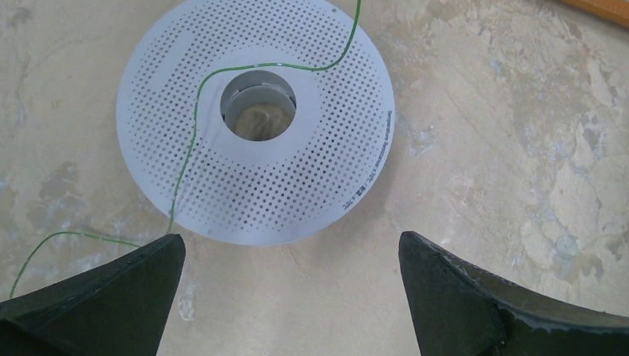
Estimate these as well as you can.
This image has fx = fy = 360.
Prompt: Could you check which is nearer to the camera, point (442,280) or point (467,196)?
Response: point (442,280)

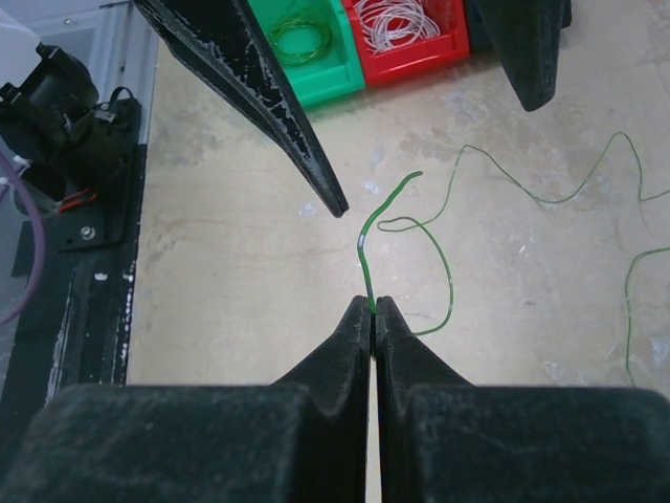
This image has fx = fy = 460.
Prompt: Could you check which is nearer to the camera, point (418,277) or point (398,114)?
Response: point (418,277)

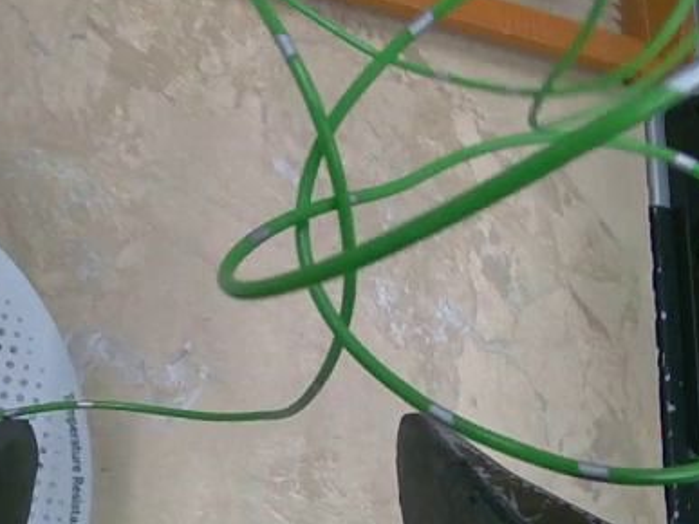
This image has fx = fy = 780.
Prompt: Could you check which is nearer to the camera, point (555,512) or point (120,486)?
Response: point (555,512)

